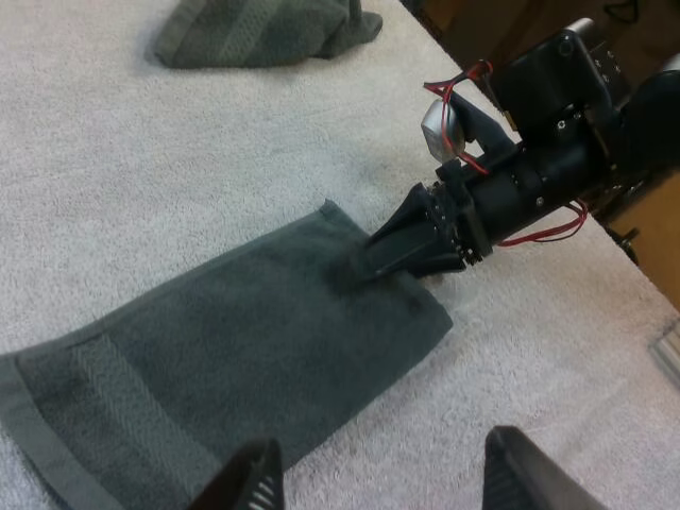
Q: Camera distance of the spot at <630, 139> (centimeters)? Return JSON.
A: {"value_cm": 38.8}
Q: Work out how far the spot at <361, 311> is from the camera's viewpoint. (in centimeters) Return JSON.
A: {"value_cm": 44.1}
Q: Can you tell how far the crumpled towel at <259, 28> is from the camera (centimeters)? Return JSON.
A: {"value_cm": 55.2}
